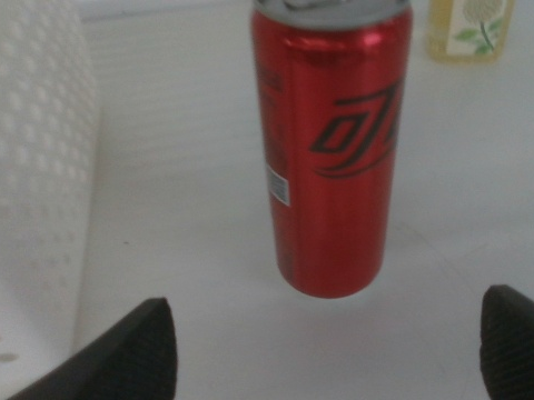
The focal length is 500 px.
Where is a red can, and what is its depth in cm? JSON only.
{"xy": [332, 145], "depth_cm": 17.8}
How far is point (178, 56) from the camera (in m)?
0.44
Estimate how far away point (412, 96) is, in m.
0.38
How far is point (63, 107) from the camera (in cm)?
27.4
